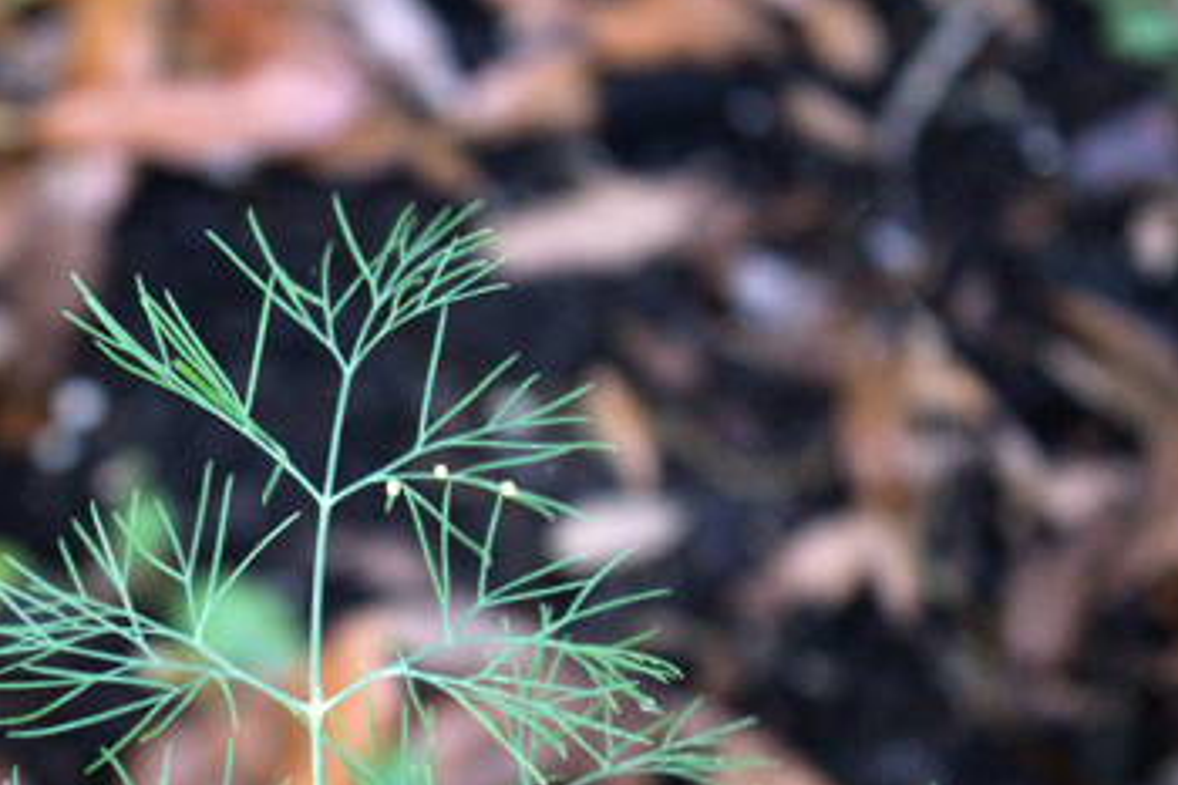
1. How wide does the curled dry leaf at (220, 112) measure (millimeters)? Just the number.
15
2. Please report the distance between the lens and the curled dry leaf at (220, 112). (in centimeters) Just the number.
46.1
